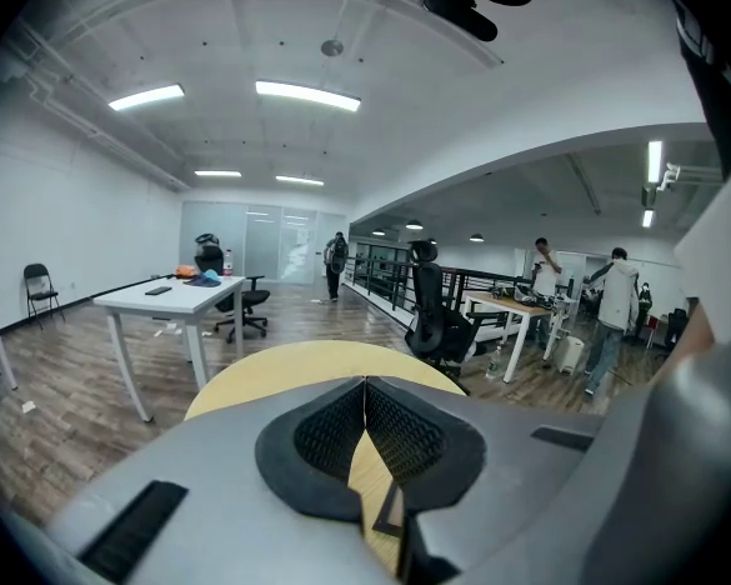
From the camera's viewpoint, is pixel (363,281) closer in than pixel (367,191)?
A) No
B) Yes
A)
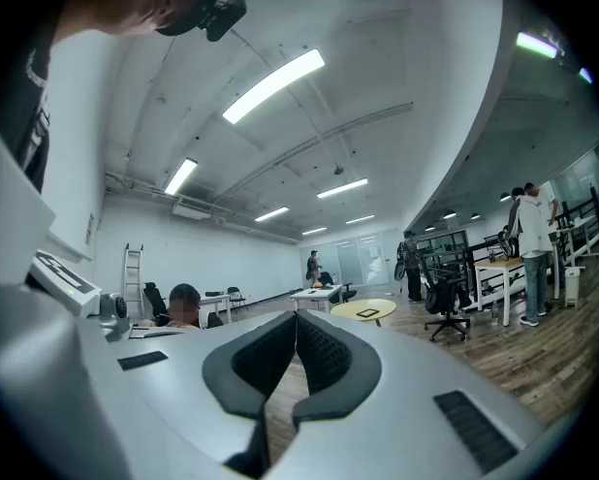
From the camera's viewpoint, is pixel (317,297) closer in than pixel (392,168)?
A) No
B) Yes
B)
